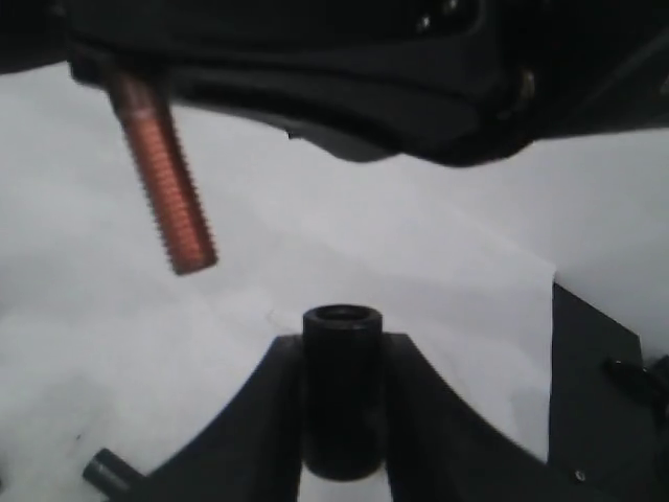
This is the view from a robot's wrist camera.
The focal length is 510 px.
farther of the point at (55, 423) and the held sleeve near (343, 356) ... The point at (55, 423).
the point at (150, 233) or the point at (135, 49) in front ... The point at (135, 49).
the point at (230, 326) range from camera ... 38.0 centimeters.
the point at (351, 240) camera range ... 51.2 centimeters.
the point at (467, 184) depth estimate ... 60.9 centimeters.
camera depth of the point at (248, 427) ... 7.9 centimeters.
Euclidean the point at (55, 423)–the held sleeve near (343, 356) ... 25.3 centimeters.
